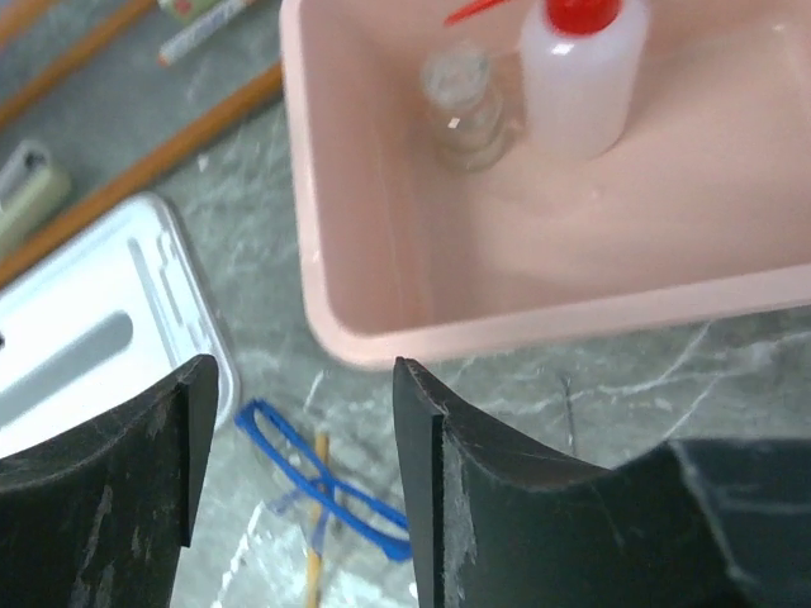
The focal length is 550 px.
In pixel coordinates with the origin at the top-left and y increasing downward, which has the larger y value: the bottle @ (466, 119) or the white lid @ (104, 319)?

the white lid

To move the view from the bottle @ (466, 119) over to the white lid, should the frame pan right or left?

left

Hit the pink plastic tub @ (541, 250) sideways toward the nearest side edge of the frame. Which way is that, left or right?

right

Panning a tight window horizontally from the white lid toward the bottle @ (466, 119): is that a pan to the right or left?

right

